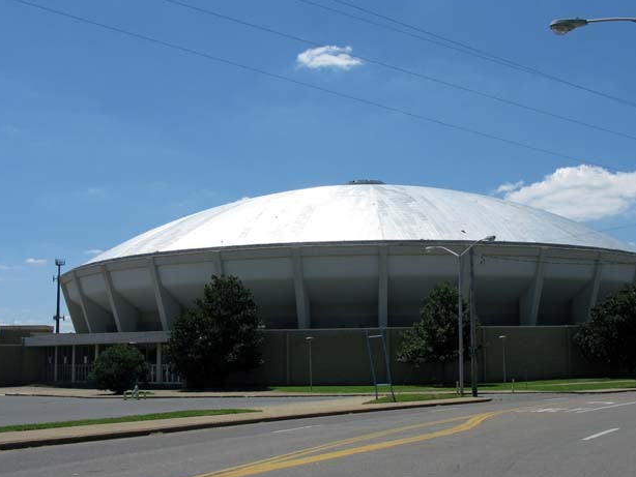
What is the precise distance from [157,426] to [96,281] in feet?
160

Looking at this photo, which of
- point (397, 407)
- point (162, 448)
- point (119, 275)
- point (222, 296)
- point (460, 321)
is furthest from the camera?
point (119, 275)

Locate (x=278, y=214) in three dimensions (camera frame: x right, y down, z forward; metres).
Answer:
(-3.14, -1.88, 64.30)

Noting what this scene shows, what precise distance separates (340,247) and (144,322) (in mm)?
21991

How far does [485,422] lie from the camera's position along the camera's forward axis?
2248 cm

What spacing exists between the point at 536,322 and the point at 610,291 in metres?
9.65

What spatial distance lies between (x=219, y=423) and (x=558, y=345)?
41821 mm

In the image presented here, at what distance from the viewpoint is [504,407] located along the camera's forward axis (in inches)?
1239

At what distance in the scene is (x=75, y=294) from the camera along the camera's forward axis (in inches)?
2952

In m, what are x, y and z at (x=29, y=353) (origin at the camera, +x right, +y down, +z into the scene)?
(-25.27, 10.07, 72.63)

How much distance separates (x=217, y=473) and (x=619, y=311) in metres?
51.2

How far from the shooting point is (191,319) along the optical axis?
182 feet

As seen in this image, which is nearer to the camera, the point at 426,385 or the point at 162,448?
the point at 162,448

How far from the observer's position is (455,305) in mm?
52537

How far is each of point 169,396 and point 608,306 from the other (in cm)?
3180

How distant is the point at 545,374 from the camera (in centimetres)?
5913

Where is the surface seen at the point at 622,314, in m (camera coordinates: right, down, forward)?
(21.94, 5.47, 57.85)

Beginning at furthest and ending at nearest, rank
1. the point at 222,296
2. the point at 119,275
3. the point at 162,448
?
1. the point at 119,275
2. the point at 222,296
3. the point at 162,448

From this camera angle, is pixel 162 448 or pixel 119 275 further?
pixel 119 275

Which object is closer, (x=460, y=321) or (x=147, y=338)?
(x=460, y=321)

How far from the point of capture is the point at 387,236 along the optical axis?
2267 inches

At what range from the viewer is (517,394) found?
43.8m

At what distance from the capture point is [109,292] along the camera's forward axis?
66.4 meters
